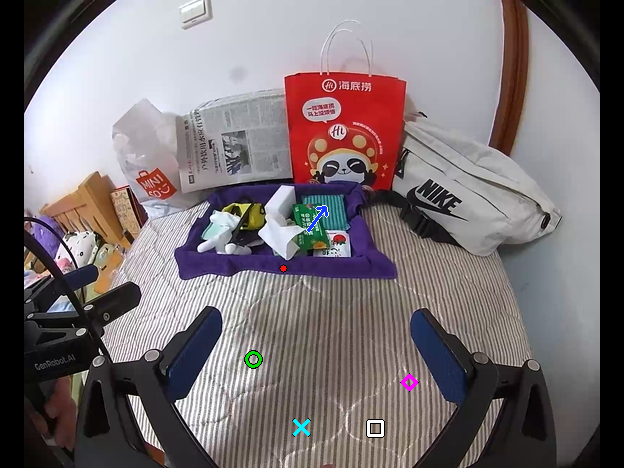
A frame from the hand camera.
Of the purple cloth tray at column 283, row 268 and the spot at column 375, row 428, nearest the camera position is the spot at column 375, row 428.
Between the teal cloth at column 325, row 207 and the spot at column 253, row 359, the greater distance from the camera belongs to the teal cloth at column 325, row 207.
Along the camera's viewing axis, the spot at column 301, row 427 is 8.2 in out.
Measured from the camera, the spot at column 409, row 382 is 9.4 in away.
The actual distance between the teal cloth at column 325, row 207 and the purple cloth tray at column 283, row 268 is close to 6.4 in.
